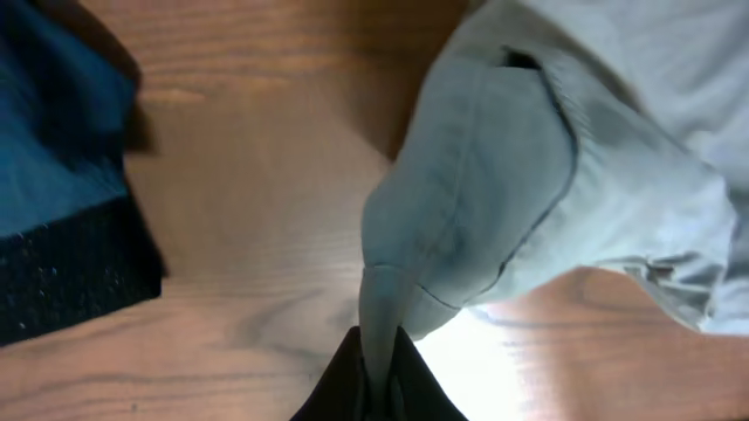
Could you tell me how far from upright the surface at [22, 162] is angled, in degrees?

roughly 69°

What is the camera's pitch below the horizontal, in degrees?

roughly 80°

